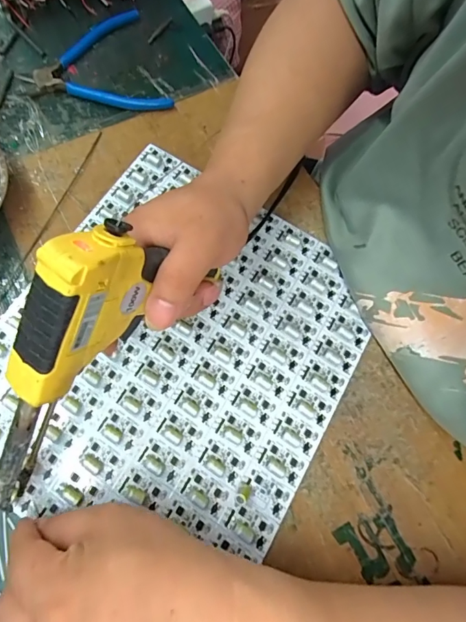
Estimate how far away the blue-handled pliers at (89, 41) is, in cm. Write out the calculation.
Edge pixels: (33, 75), (173, 106)
Real size parallel to the image plane ≈ 14.3 cm
Apparent size = √((173 - 33)² + (106 - 75)²) = 143 px
Focal length ≈ 410 px
Depth = focal length · real size / apparent size = 410 · 14.3 / 143 = 41.0 cm
